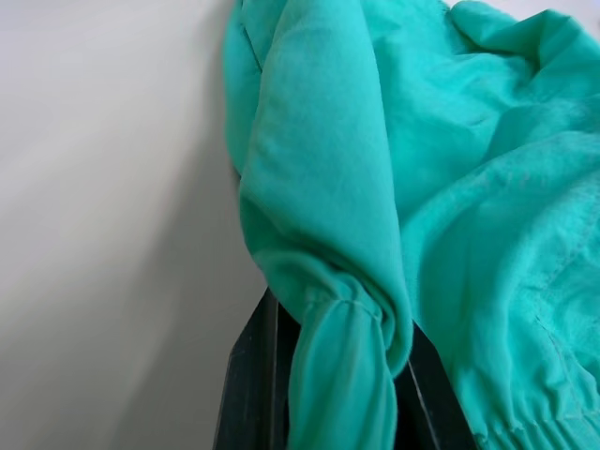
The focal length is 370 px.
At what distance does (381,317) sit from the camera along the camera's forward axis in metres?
0.06

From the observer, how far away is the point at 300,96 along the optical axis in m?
0.08

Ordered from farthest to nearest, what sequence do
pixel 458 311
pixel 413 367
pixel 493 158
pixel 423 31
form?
pixel 423 31 → pixel 493 158 → pixel 458 311 → pixel 413 367

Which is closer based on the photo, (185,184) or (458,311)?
(458,311)

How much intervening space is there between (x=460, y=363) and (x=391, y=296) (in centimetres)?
3.7

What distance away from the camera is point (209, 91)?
0.512ft

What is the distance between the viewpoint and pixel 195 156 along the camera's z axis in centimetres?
14.1

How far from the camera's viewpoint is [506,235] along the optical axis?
0.10 meters

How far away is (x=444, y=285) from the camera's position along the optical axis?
0.10 meters

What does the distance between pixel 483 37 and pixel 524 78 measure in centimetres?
2.8

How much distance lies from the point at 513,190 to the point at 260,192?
3.39 inches

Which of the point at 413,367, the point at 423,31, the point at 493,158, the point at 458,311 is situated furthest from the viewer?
the point at 423,31

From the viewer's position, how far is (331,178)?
6.8 cm

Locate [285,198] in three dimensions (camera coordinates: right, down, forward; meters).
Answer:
(-0.003, -0.004, 0.068)

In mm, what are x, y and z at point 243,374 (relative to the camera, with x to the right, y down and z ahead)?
(-9, 25, 59)

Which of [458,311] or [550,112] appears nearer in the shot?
[458,311]

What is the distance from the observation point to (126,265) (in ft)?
0.38

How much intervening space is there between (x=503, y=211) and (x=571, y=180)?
0.03 metres

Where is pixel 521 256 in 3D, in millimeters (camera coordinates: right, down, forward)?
(59, 10, 98)

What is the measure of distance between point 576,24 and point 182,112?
18.4cm

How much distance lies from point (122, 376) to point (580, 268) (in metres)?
0.13

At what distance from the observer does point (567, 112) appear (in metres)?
0.15

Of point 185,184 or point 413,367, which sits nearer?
point 413,367
